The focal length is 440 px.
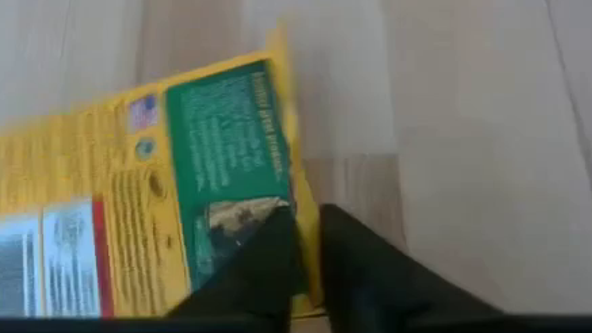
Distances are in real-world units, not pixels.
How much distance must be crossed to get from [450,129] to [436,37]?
0.020m

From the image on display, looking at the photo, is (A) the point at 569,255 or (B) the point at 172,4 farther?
(B) the point at 172,4

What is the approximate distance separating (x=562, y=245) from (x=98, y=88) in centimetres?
10.4

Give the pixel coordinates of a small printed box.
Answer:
(132, 203)

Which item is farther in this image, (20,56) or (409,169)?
(20,56)

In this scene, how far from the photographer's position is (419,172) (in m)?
0.087

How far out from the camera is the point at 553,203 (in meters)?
0.082

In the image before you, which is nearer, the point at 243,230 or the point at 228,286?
the point at 228,286

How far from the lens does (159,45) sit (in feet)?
0.337

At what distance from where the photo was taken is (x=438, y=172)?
87 mm

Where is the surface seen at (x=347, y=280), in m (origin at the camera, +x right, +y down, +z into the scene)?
(0.009, 0.020, 0.079)

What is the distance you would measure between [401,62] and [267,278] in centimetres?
5.2

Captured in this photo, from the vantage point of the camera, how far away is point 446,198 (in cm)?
8.5

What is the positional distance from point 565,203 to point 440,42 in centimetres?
3.8

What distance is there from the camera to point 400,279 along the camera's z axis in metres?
0.070

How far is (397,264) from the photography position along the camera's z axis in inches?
2.94

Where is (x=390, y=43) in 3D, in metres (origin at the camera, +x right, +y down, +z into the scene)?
(0.020, -0.026, 0.093)

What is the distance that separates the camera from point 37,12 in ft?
0.361
